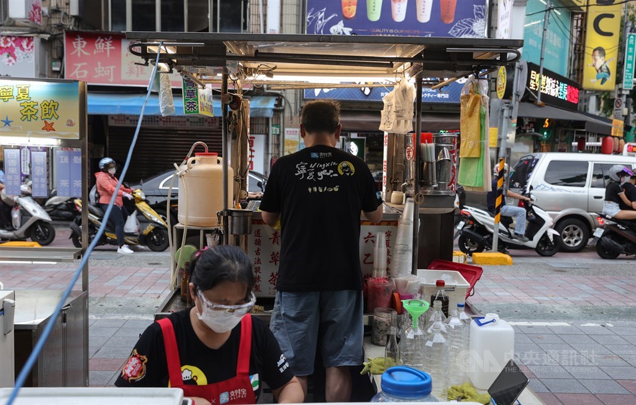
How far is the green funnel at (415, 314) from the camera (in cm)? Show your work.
Endpoints: (415, 299), (415, 328)
Actual size ≈ 14.6 cm
Size in the image = 328 - 299 = 29 px
Focal length ≈ 510 px
Depth = focal length × actual size / size in the image = 510 × 14.6 / 29 = 256.8 cm
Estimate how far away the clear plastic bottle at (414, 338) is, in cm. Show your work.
Endpoints: (416, 299), (410, 366)
Actual size ≈ 33.5 cm
Size in the image = √((416 - 410)² + (366 - 299)²) = 67 px
Depth = focal length × actual size / size in the image = 510 × 33.5 / 67 = 255.0 cm
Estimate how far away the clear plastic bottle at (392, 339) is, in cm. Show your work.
Endpoints: (391, 312), (391, 366)
Actual size ≈ 27.7 cm
Size in the image = 366 - 312 = 54 px
Depth = focal length × actual size / size in the image = 510 × 27.7 / 54 = 261.6 cm
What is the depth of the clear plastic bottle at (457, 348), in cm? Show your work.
Endpoints: (456, 309), (455, 385)
Actual size ≈ 37.4 cm
Size in the image = √((456 - 455)² + (385 - 309)²) = 76 px
Depth = focal length × actual size / size in the image = 510 × 37.4 / 76 = 251.0 cm
